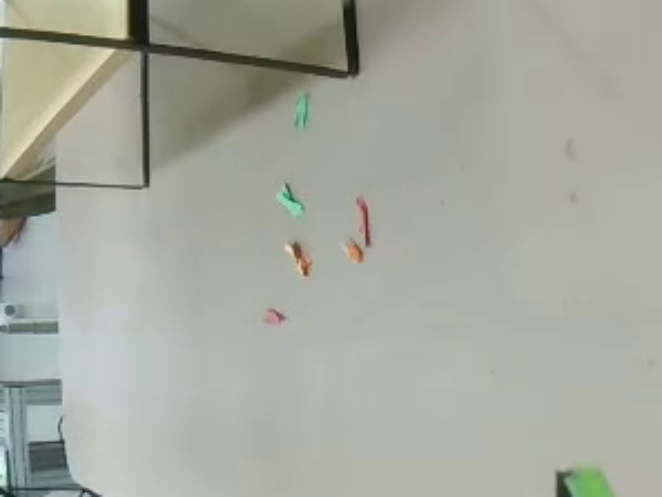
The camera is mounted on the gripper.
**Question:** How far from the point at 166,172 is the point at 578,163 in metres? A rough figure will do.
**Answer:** 0.53

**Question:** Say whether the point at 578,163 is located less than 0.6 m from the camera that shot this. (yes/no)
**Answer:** Yes.

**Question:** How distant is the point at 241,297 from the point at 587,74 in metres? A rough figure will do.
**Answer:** 0.38

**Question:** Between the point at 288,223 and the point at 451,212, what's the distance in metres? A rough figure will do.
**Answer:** 0.18

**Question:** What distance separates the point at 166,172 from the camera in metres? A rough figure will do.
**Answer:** 0.81

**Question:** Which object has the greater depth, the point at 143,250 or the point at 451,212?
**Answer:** point at 143,250

